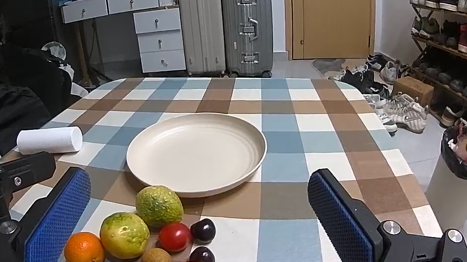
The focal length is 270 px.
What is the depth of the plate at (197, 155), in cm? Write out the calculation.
True size ≈ 20.6 cm
Opposite edges: (126, 155), (265, 155)
Size in the image = 265 - 126 = 139 px
Depth = focal length · true size / size in the image = 270 · 20.6 / 139 = 40.0 cm
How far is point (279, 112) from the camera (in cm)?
52.1
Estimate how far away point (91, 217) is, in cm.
29.4
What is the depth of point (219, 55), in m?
1.970
